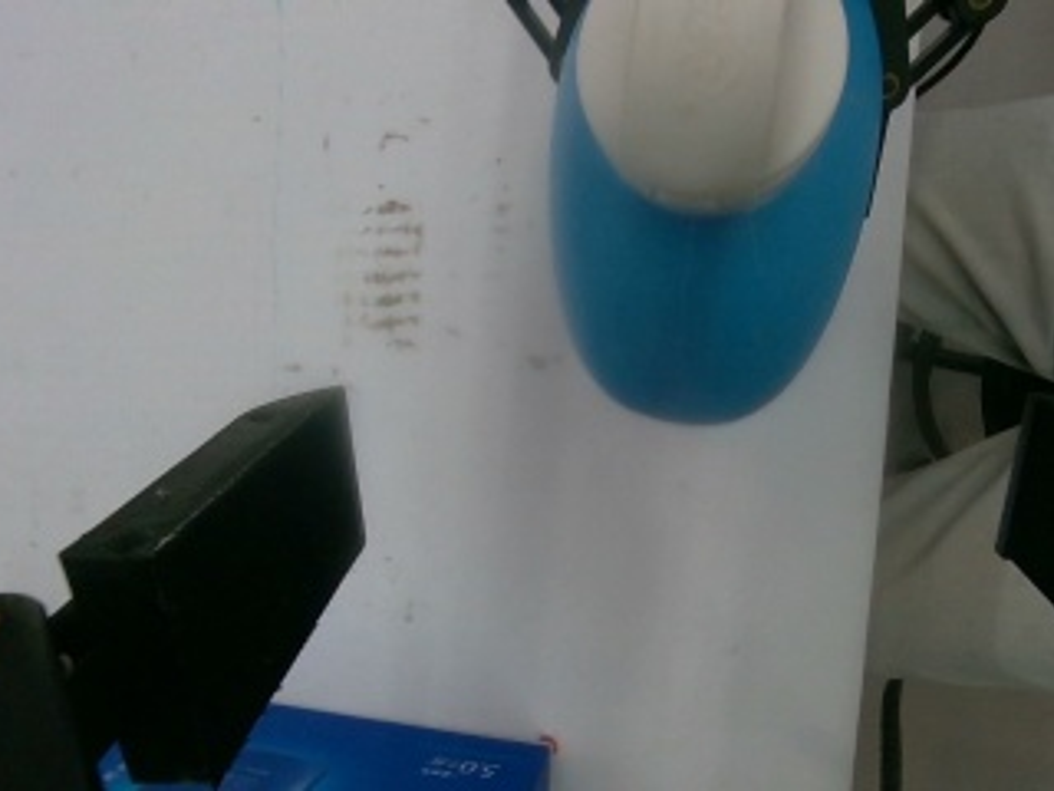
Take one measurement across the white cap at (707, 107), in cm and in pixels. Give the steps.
Actual size ~ 3.0 cm
Opposite edges: (584, 107), (834, 107)
Size in the image = 834 - 584 = 250 px
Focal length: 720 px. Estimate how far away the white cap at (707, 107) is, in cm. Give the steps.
Depth = focal length * actual size / size in the image = 720 * 3.0 / 250 = 8.6 cm
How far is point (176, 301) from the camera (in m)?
0.36
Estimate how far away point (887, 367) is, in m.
0.32
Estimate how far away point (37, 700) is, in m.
0.05
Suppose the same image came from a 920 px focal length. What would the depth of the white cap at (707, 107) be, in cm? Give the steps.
Depth = focal length * actual size / size in the image = 920 * 3.0 / 250 = 11.0 cm
